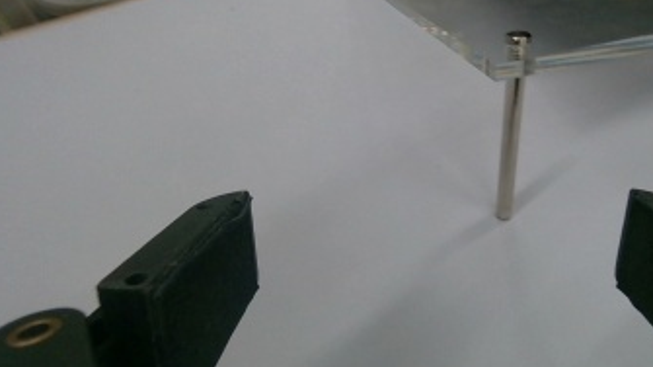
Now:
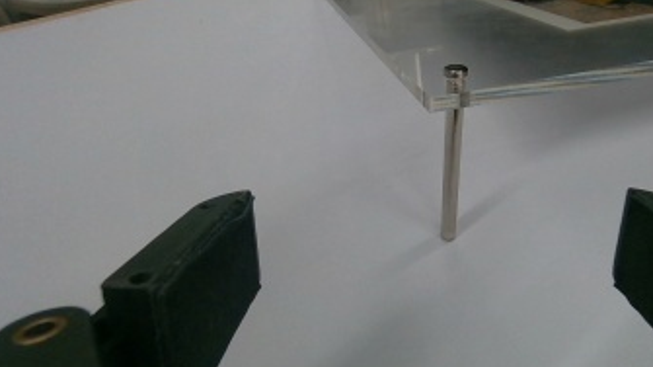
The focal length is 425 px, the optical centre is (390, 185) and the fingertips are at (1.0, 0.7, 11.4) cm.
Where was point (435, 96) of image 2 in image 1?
[497, 64]
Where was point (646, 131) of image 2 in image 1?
out of view
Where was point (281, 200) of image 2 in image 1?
[318, 185]
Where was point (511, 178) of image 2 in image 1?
[568, 153]
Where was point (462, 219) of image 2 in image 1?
[519, 197]
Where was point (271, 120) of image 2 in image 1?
[306, 105]
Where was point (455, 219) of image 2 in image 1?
[512, 197]
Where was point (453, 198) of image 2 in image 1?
[510, 174]
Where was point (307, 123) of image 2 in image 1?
[345, 107]
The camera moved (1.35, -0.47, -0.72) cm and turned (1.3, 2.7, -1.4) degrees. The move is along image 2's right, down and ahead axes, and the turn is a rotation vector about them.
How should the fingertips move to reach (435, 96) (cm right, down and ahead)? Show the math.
Match in image 1: (497, 64)
Lens distortion: small
With the camera's turn undone = (497, 64) rotated by (-1.3, -2.7, 1.4) degrees = (478, 78)
Shift in x = 478 - 435 = 43 px
Pixels from centre = 478 - 390 = 88 px
Depth = (focal length × move right - pixels from centre × move ahead) / shift = (425 × 1.35 - 88 × (-0.72)) / 43 = (573.75 - (-63.36)) / 43 = 637.11 / 43 = 14.8 cm
Right of the camera = (x - centre x) × depth / focal length = (435 - 390) × 14.8 / 425 = 1.6 cm
Down from the camera = (y - centre y) × depth / focal length = (96 - 185) × 14.8 / 425 = -3.1 cm
From the fingertips = (right, down, depth) - fingertips = (1.6, -3.1, 14.8) - (1.0, 0.7, 11.4) = (0.6, -3.8, 3.4) cm
Would closing now pinch that exact spot? no
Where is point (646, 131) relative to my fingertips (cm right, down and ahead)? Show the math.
Match in image 1: out of view, so can't triangulate
Depth ≈ 21.7 cm
Right of the camera = (x - centre x) × depth / focal length = (646 - 390) × 21.7 / 425 = 13.1 cm
Down from the camera = (y - centre y) × depth / focal length = (131 - 185) × 21.7 / 425 = -2.8 cm
From the fingertips = (right, down, depth) - fingertips = (13.1, -2.8, 21.7) - (1.0, 0.7, 11.4) = (12.1, -3.5, 10.3) cm
Would closing now pinch that exact spot? no
